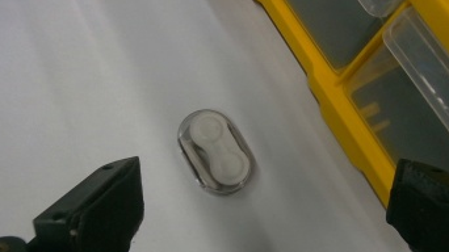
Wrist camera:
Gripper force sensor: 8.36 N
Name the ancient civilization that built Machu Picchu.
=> The Inca civilization built Machu Picchu.
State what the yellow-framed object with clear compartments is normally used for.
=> It is normally used for storing and sorting small items.
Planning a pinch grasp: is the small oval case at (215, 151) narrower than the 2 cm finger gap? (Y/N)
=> N
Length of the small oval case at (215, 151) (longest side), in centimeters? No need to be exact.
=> 6 cm.
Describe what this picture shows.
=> A small clear-and-grey oval object lies on a pale surface between two dark gripper fingers, with part of a yellow-framed container at the upper right.
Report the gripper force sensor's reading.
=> 8.36 N
